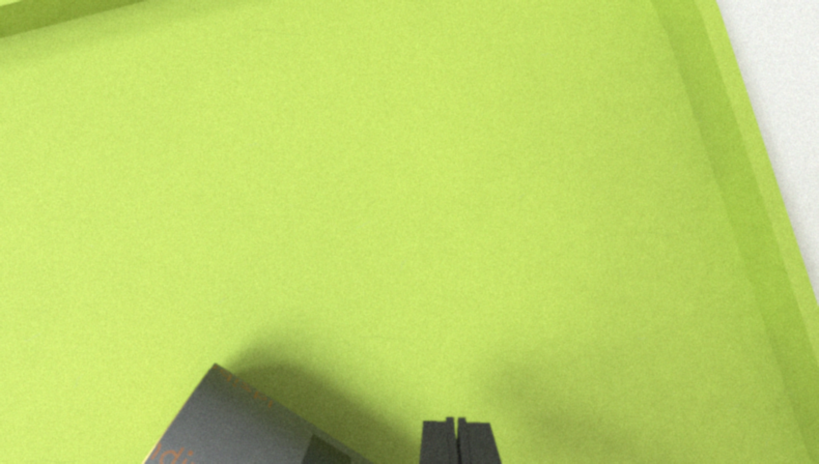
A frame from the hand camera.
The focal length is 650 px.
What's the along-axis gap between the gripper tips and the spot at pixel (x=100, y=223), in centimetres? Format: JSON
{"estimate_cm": 3.0}

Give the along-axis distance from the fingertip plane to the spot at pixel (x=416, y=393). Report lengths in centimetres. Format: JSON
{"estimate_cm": 2.8}

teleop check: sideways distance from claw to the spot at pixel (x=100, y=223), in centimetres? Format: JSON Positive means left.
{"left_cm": 7.8}

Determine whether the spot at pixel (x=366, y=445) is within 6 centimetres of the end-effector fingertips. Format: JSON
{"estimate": true}

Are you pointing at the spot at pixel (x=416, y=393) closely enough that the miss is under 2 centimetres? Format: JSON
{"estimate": true}

